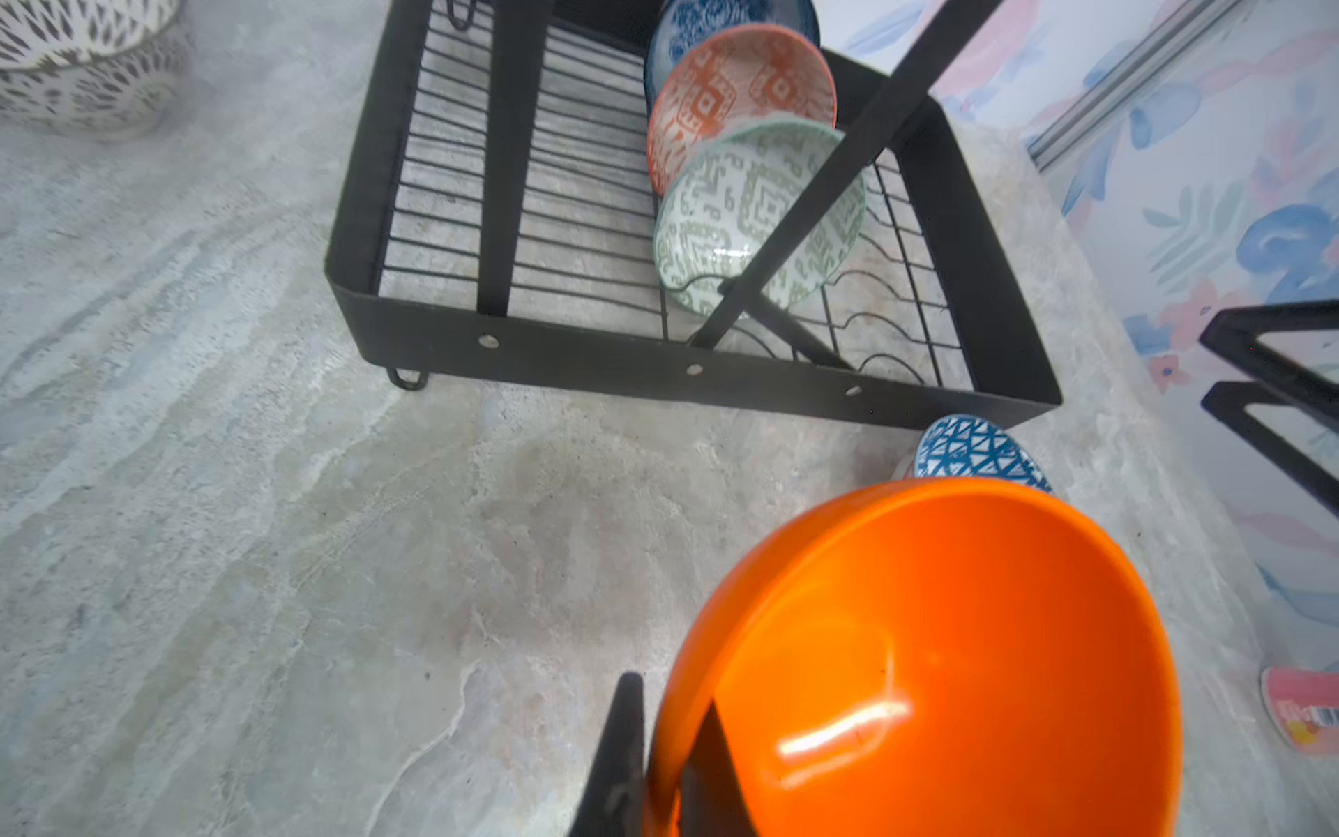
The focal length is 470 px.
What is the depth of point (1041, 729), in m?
0.111
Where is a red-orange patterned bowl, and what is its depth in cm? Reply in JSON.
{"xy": [755, 71], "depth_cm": 26.3}
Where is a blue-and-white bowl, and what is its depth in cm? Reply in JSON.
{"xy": [964, 446], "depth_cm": 30.7}
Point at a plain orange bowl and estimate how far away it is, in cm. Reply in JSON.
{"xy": [927, 655], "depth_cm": 12.1}
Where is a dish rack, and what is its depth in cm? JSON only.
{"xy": [490, 268], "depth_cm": 17.3}
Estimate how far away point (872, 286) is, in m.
0.399
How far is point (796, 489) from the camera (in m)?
0.298
